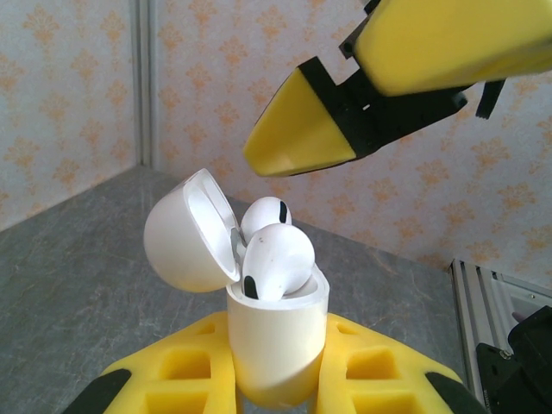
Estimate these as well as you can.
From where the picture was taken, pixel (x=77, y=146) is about 645 mm away.
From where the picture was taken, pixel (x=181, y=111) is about 749 mm away.
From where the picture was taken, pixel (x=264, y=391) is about 65 mm away.
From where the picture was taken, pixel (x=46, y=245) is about 518 mm away.
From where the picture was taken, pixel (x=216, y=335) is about 74 mm away.
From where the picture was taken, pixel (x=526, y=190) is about 575 mm away.
